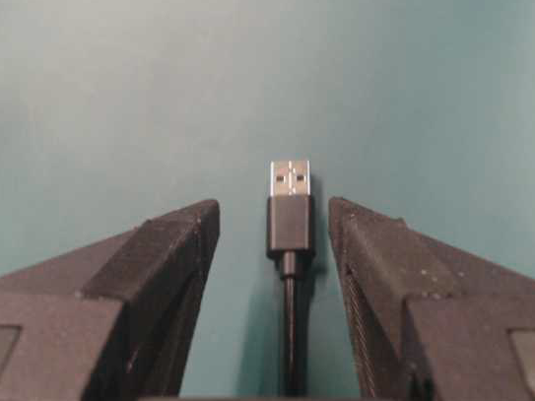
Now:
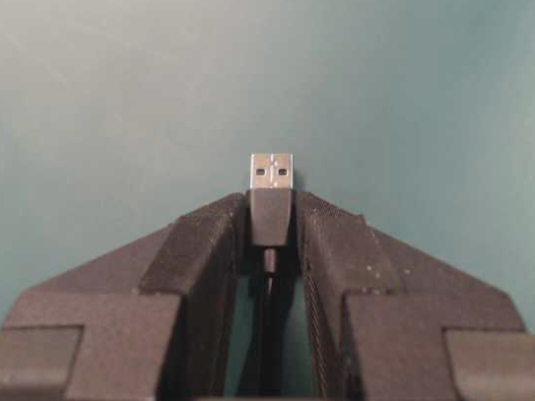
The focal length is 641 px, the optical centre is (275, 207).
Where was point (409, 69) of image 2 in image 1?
[416, 115]
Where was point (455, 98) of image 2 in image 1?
[459, 137]
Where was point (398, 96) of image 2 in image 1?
[408, 139]
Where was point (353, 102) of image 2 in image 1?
[369, 147]
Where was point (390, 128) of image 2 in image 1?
[403, 167]
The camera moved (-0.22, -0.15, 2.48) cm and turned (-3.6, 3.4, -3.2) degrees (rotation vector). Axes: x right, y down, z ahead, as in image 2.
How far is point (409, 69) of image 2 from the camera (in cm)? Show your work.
Match in image 1: (416, 115)
Lens distortion: small
Without the rotation = (416, 115) rotated by (3.6, -3.4, 3.2) degrees = (384, 82)
Parallax in x = 384 - 409 = -25 px
Pixels from centre = 384 - 275 = 109 px
Depth = (focal length · move right - pixels from centre · move ahead) / parallax = (641 · (-0.22) - 109 · 2.48) / (-25) = (-141.02 - 270.32) / (-25) = -411.34 / (-25) = 16.5 cm
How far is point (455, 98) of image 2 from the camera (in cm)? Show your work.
Match in image 1: (459, 137)
Lens distortion: small
Without the rotation = (459, 137) rotated by (3.6, -3.4, 3.2) degrees = (425, 107)
Parallax in x = 425 - 455 = -30 px
Pixels from centre = 425 - 275 = 150 px
Depth = (focal length · move right - pixels from centre · move ahead) / parallax = (641 · (-0.22) - 150 · 2.48) / (-30) = (-141.02 - 372) / (-30) = -513.02 / (-30) = 17.1 cm
